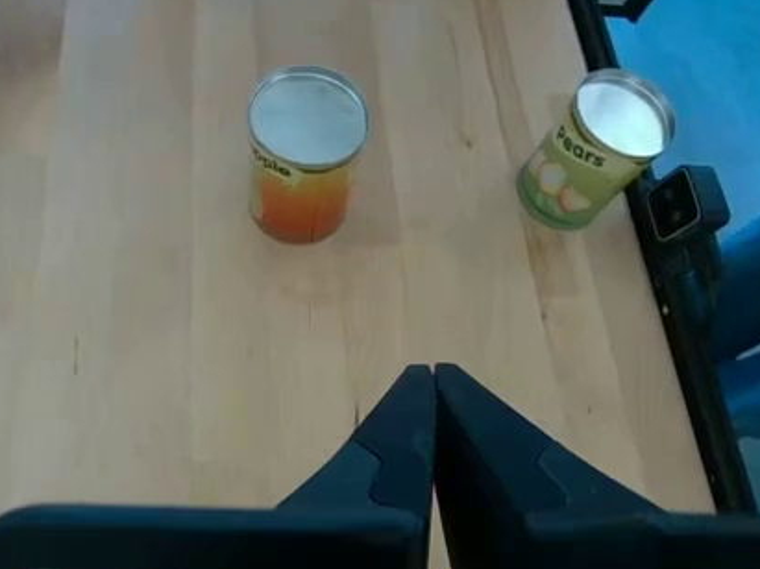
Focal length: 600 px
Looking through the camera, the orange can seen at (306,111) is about 33.3 centimetres away.
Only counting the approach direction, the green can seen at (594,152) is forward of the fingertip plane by 27.8 centimetres.
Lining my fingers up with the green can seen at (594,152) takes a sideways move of 12.6 centimetres to the right.
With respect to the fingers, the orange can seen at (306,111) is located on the left.
